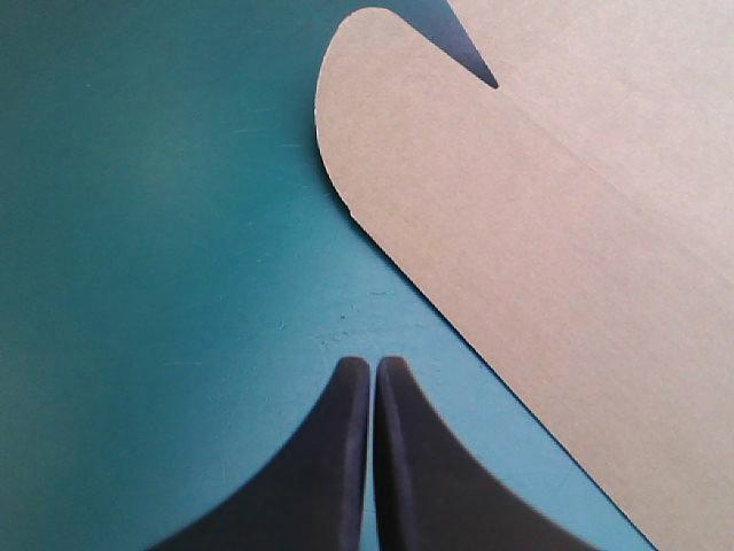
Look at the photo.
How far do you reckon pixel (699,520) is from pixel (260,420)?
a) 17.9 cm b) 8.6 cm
a) 17.9 cm
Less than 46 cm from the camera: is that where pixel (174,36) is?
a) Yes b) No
a) Yes
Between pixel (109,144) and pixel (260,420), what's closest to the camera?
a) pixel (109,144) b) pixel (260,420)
b) pixel (260,420)
